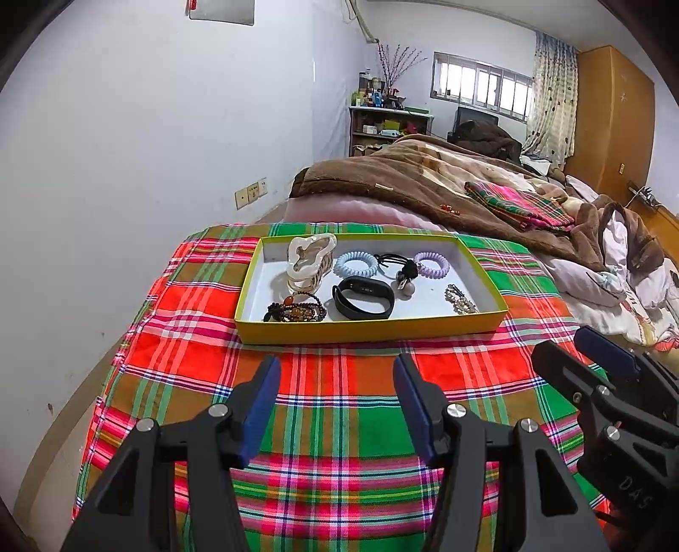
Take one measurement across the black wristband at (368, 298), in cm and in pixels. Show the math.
Physical size ~ 6.6 cm
Edges: (333, 298), (394, 298)
Size in the image = 394 - 333 = 61 px
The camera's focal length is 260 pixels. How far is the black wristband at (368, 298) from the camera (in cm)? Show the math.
Distance from the camera = focal length * physical size / size in the image = 260 * 6.6 / 61 = 28.1 cm
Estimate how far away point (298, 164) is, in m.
1.532
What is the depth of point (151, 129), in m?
0.587
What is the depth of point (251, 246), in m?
0.369
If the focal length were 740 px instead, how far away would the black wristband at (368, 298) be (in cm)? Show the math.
Distance from the camera = focal length * physical size / size in the image = 740 * 6.6 / 61 = 80.1 cm
